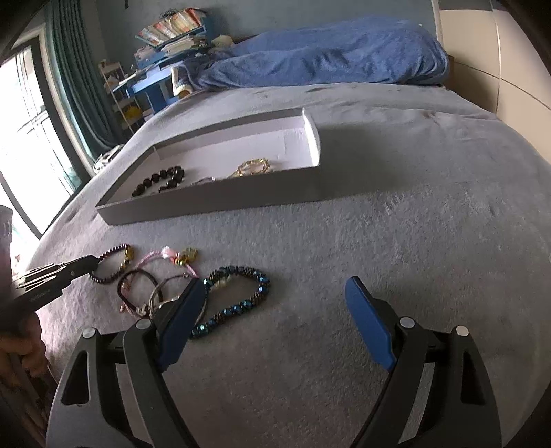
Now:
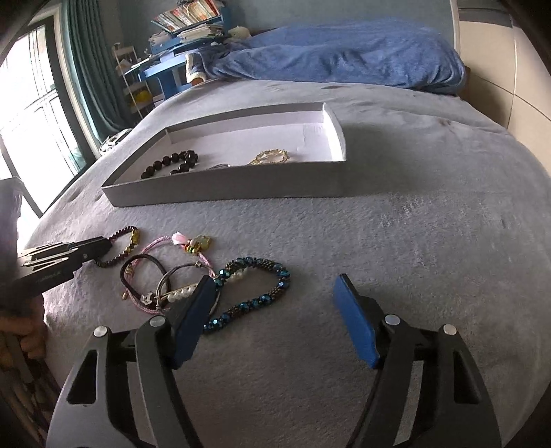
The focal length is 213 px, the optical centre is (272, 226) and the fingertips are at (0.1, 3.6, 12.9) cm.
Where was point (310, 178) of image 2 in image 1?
[286, 186]
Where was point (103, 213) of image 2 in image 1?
[99, 232]
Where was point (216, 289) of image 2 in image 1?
[202, 297]
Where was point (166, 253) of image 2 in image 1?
[157, 267]
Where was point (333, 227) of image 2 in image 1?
[311, 231]
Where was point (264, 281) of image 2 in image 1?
[246, 288]
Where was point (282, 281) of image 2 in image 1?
[261, 287]
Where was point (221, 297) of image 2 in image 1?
[208, 304]
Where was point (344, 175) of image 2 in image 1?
[322, 179]
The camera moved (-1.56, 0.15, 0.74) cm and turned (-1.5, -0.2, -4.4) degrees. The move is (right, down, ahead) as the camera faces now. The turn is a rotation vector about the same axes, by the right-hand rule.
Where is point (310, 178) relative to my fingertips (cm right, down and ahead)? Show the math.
Match in image 1: (286, 186)
Lens distortion: small
Corrected for the turn = (286, 186) rotated by (1.5, 0.2, 4.4) degrees = (290, 181)
Parallax in x = 290 - 310 = -20 px
Pixels from centre = 290 - 272 = 18 px
Depth = (focal length * move right - pixels from centre * move ahead) / parallax = (213 * (-1.56) - 18 * 0.74) / (-20) = (-332.28 - 13.32) / (-20) = -345.6 / (-20) = 17.3 cm
Right of the camera = (x - centre x) * depth / focal length = (310 - 272) * 17.3 / 213 = 3.1 cm
Down from the camera = (y - centre y) * depth / focal length = (178 - 226) * 17.3 / 213 = -3.9 cm
From the fingertips = (right, down, depth) - fingertips = (3.1, -3.9, 17.3) - (0.1, 3.6, 12.9) = (3.0, -7.5, 4.4) cm
Between the fingers? no
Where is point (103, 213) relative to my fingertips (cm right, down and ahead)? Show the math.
Match in image 1: (99, 232)
Lens distortion: too large to triangulate
Depth by eye ≈ 23.1 cm
Right of the camera ≈ -24.1 cm
Down from the camera ≈ -1.8 cm
From the fingertips = (right, down, depth) - fingertips = (-24.1, -1.8, 23.1) - (0.1, 3.6, 12.9) = (-24.2, -5.4, 10.2) cm
Between the fingers? no
